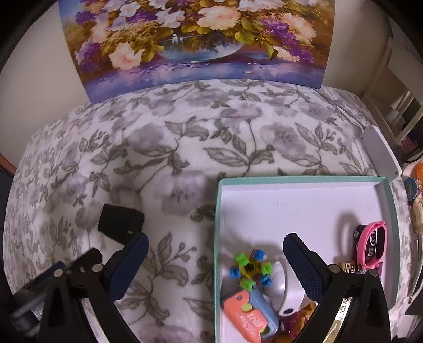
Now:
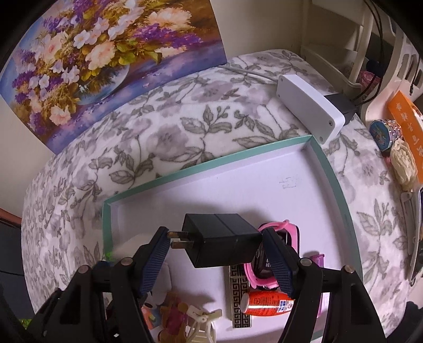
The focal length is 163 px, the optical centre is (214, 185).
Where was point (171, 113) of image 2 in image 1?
[286, 113]
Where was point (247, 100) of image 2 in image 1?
[343, 132]
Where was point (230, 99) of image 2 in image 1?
[332, 125]
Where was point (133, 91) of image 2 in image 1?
[231, 71]
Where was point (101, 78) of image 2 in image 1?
[205, 40]
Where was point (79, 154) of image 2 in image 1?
[138, 110]
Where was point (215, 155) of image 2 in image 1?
[329, 170]
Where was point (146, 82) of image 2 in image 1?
[249, 70]
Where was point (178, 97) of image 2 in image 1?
[286, 101]
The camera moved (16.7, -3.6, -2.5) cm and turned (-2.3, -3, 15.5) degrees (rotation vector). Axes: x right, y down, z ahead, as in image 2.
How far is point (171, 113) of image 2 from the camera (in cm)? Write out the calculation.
Match in image 1: (286, 113)
Lens distortion: too large to triangulate
Estimated depth ~ 24.9 cm
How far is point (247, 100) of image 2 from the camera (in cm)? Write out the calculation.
Match in image 1: (343, 132)
Lens distortion: too large to triangulate
Estimated depth ~ 23.2 cm
